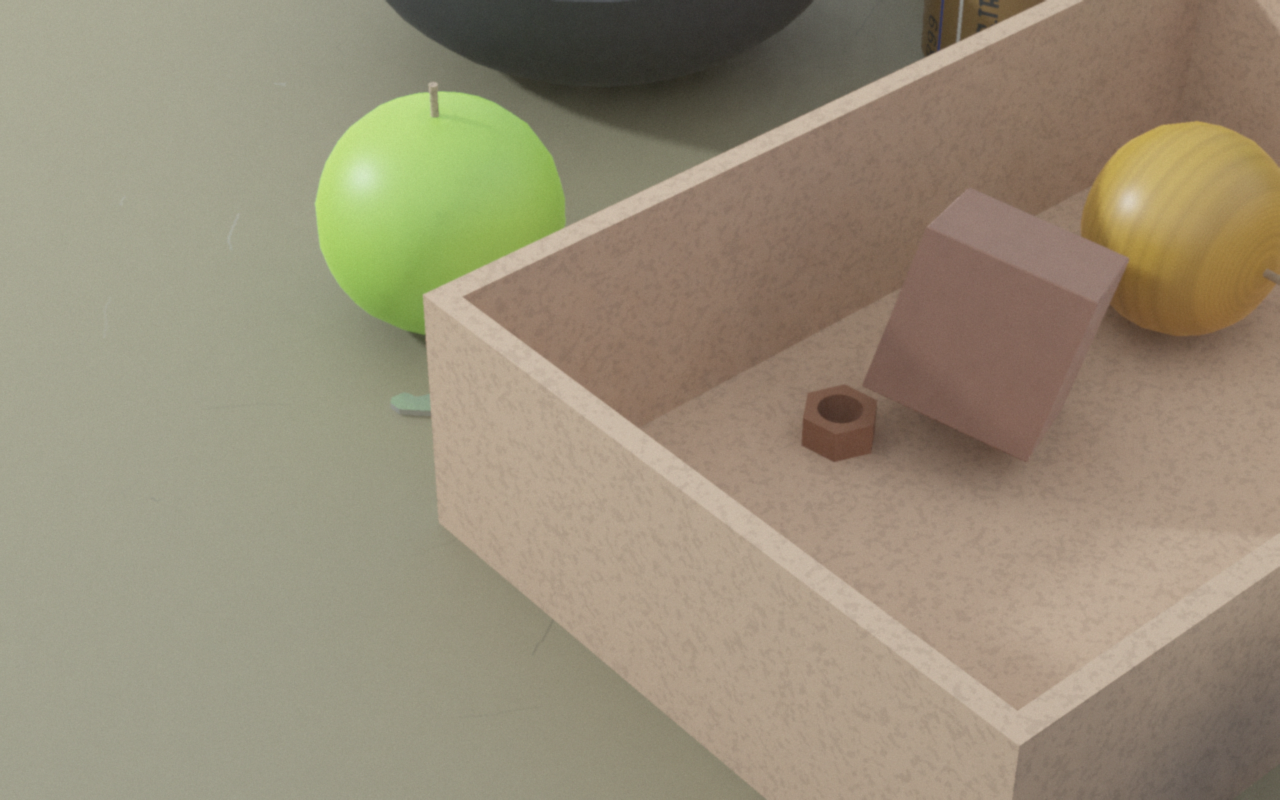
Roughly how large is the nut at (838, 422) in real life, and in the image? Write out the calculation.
Physical size ≈ 1.9 cm
Edge pixels: (803, 419), (874, 426)
Size in the image = sqrt((874 - 803)^2 + (426 - 419)^2) = 71 px
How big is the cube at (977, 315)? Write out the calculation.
Physical size ≈ 5.0 cm
Edge pixels: (904, 282), (1082, 362)
Size in the image = sqrt((1082 - 904)^2 + (362 - 282)^2) = 195 px
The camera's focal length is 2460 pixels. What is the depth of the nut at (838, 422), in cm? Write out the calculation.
Depth = focal length * physical size / size in the image = 2460 * 1.9 / 71 = 65.8 cm
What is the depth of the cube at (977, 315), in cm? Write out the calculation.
Depth = focal length * physical size / size in the image = 2460 * 5.0 / 195 = 63.1 cm
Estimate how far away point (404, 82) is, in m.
0.83
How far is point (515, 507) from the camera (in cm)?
61.7
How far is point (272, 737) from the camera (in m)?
0.59
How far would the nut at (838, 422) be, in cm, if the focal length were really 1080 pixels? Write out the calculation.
Depth = focal length * physical size / size in the image = 1080 * 1.9 / 71 = 28.9 cm
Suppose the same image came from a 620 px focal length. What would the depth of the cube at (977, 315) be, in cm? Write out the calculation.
Depth = focal length * physical size / size in the image = 620 * 5.0 / 195 = 15.9 cm
